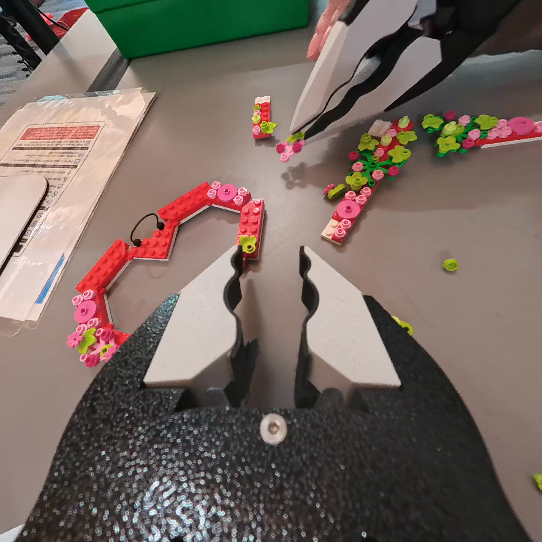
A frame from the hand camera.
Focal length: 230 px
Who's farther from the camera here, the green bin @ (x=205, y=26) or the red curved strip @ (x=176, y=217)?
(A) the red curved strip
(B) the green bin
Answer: B
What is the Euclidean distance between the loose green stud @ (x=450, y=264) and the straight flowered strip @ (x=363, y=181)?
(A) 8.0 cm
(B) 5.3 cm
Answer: A
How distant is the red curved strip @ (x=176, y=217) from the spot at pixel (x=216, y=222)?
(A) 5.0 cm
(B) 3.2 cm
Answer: B
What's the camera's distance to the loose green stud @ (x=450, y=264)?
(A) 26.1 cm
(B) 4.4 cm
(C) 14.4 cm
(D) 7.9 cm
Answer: C
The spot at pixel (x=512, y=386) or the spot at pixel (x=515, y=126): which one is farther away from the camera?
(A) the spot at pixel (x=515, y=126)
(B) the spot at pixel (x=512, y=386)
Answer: A
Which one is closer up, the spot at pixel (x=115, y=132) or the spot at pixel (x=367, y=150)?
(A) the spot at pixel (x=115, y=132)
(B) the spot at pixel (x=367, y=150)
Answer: B
